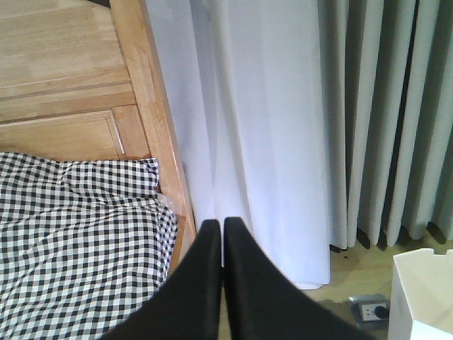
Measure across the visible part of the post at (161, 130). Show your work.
Real size ≈ 7.1 cm
Edges: (145, 134), (172, 128)
Apparent size = √((172 − 145)² + (134 − 128)²) = 28 px
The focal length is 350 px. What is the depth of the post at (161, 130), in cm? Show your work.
Distance from the camera = focal length × real size ÷ apparent size = 350 × 7.1 ÷ 28 = 88.8 cm
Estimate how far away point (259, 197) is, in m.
1.01
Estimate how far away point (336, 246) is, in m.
1.30
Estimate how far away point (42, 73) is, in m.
0.82
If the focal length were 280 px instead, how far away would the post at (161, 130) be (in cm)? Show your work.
Distance from the camera = focal length × real size ÷ apparent size = 280 × 7.1 ÷ 28 = 71.0 cm
